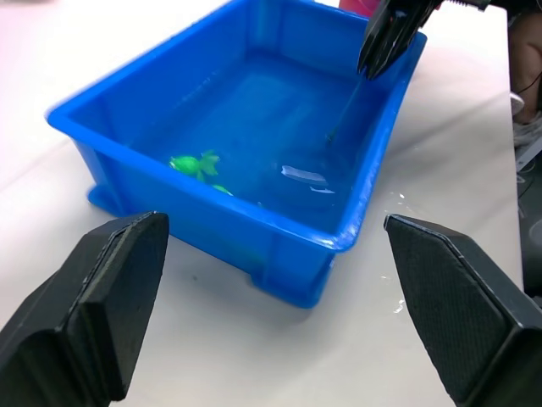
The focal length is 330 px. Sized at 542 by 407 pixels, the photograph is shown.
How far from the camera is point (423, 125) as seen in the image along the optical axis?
0.374m

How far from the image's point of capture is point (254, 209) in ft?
0.551

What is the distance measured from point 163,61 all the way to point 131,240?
232 millimetres

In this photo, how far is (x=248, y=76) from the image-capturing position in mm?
379

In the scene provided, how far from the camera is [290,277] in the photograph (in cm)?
19.9

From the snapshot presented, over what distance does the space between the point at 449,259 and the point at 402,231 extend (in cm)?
2.3

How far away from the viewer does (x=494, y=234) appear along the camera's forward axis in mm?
286

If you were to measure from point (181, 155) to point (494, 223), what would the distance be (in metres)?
0.284

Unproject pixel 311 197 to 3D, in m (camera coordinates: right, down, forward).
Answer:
(0.036, -0.001, 0.267)

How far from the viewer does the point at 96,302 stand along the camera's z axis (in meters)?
0.058

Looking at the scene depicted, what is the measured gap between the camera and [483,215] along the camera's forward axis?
29.8cm

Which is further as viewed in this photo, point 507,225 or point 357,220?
point 507,225

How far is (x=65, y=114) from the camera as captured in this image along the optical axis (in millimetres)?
204

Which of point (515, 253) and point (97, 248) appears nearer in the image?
point (97, 248)

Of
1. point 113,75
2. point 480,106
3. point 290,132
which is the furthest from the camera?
point 480,106

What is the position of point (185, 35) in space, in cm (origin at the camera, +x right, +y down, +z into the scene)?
(-6.8, -13.8, 28.0)

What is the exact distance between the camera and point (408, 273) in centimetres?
9.0

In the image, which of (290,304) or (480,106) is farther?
(480,106)

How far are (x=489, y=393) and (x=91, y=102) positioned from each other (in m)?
0.245

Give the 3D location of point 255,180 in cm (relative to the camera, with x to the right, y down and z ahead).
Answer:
(-0.9, -1.6, 27.5)

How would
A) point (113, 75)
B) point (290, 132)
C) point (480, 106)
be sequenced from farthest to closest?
point (480, 106) > point (290, 132) > point (113, 75)

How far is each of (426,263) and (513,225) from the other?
11.18 inches

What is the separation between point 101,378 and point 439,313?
72mm
